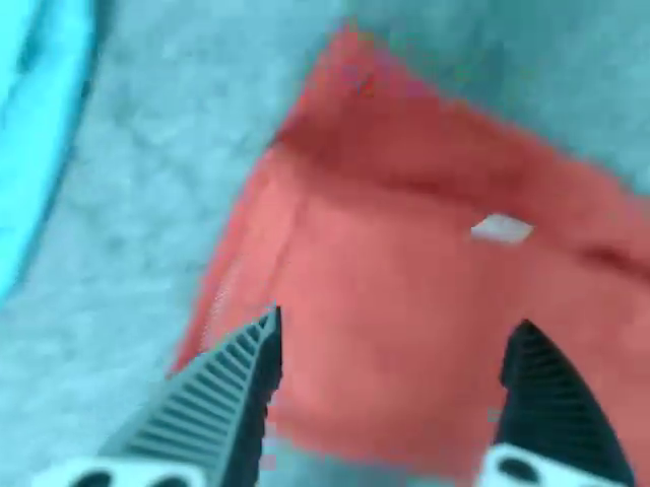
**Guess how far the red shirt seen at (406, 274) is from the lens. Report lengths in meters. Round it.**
0.18 m

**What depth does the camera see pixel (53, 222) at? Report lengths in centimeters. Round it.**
17 cm

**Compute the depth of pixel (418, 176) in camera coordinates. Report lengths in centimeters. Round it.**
16 cm

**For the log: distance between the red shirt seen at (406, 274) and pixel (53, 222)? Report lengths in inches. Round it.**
5 in

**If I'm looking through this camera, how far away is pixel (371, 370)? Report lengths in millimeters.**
197 mm

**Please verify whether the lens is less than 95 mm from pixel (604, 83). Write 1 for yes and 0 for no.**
0

